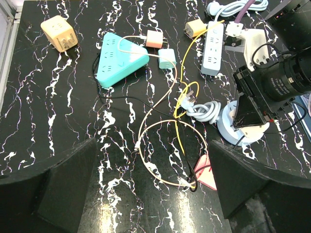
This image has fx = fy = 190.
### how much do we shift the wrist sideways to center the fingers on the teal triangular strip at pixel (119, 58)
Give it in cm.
About 8.7 cm left, I think.

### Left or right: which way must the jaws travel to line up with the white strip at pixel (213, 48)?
The answer is right.

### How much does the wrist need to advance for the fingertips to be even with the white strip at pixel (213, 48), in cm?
37.9 cm along the approach axis.

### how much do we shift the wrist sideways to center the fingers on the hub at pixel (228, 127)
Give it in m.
0.155 m right to line up with the hub at pixel (228, 127).

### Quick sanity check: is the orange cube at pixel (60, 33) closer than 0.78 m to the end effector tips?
Yes

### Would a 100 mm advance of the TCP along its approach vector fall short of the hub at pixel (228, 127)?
Yes

